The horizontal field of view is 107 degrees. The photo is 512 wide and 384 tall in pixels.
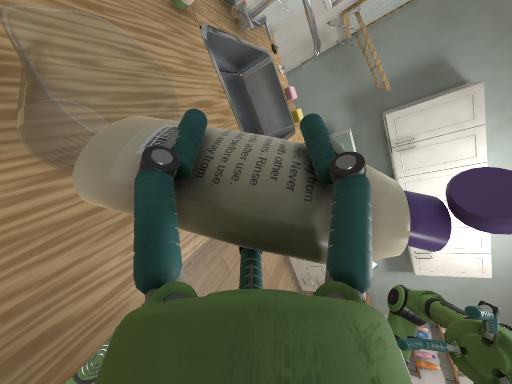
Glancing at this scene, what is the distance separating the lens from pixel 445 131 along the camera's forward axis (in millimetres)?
1570

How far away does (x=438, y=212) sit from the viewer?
0.327 ft

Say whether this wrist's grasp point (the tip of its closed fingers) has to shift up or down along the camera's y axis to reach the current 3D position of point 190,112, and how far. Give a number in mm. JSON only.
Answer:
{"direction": "up", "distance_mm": 21}

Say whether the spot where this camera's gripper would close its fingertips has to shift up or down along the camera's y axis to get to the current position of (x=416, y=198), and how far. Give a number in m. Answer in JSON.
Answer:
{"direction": "down", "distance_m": 0.028}

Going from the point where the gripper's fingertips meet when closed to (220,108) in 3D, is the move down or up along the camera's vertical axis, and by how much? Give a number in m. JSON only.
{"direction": "up", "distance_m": 0.208}

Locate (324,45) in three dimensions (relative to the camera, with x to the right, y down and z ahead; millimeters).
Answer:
(601, -1285, 1677)

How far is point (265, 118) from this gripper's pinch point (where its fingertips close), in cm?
102.8

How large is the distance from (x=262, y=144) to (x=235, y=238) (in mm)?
56

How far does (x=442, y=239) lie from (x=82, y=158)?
0.197 meters

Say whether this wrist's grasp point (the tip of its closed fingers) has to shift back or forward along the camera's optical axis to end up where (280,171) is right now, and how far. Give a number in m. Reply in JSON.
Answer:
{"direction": "back", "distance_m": 0.029}

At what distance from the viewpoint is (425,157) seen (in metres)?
1.699

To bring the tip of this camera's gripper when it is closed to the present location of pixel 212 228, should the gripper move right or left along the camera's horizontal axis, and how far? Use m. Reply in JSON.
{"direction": "left", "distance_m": 0.020}

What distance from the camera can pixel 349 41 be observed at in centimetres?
174.6

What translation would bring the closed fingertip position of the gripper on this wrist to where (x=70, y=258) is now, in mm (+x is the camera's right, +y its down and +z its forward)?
(-223, 104, 104)

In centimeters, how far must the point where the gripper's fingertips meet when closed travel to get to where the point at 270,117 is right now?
101.7

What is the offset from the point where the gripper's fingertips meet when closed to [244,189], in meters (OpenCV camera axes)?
(-0.004, 0.023, -0.033)

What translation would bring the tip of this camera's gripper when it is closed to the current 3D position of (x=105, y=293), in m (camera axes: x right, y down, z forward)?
(-0.197, 0.158, 0.125)

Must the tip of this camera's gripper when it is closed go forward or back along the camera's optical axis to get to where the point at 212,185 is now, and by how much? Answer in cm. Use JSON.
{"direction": "back", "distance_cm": 3.2}

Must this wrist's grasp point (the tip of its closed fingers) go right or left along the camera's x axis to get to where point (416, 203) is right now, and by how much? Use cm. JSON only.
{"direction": "right", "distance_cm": 8.8}
